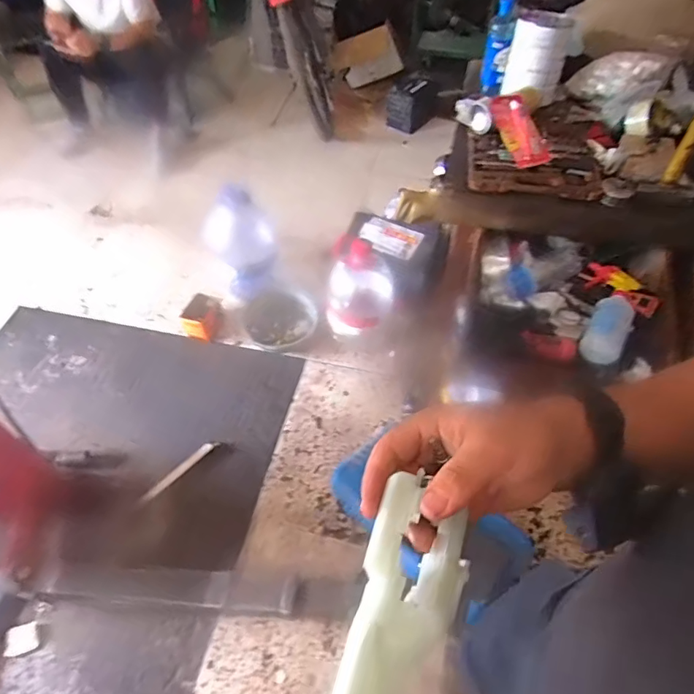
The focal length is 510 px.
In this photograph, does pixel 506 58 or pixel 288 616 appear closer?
pixel 506 58

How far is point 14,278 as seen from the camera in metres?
1.969

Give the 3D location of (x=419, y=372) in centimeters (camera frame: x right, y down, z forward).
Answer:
(26.4, 9.4, 185.3)

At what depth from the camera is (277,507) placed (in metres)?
1.509

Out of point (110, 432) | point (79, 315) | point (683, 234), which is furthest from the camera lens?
point (79, 315)

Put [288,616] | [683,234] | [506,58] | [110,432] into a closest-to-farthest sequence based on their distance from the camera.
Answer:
1. [683,234]
2. [506,58]
3. [288,616]
4. [110,432]

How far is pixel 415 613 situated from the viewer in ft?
0.935

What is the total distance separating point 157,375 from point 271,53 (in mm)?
1592

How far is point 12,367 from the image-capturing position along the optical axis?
5.879ft

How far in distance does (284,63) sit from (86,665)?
2.411 m

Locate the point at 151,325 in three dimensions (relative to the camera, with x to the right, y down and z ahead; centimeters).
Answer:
(-77.6, -8.6, 202.6)

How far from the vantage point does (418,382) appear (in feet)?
6.061

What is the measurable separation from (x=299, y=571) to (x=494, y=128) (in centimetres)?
120.6

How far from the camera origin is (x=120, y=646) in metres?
1.309

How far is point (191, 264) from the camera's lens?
6.918 ft

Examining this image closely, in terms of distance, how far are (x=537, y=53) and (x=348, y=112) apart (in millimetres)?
1556

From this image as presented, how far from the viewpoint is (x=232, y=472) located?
1.554m

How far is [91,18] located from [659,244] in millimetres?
2377

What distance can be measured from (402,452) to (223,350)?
5.053 feet

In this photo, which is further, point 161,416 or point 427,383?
point 427,383

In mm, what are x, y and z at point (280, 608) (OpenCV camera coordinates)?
(-169, 671, 1306)

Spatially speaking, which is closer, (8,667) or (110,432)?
(8,667)

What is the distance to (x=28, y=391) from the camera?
1.747m
